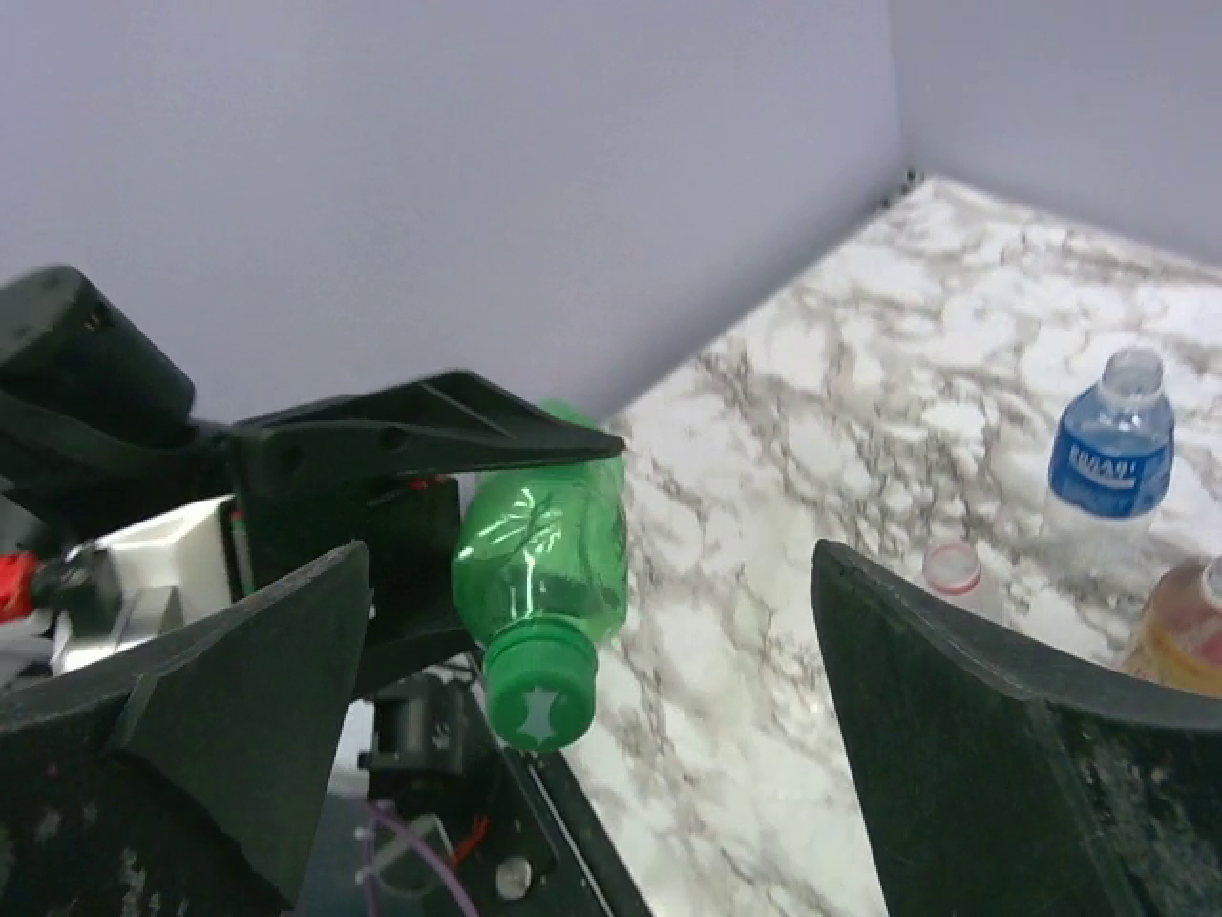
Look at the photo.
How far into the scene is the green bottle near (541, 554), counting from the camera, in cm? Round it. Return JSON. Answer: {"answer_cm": 23}
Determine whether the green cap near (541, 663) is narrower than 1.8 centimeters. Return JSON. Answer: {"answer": false}
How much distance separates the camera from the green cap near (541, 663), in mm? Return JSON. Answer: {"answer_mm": 196}
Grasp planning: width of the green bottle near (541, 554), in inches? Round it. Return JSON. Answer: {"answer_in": 2}
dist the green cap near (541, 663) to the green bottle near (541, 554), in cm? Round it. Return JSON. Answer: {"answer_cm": 4}
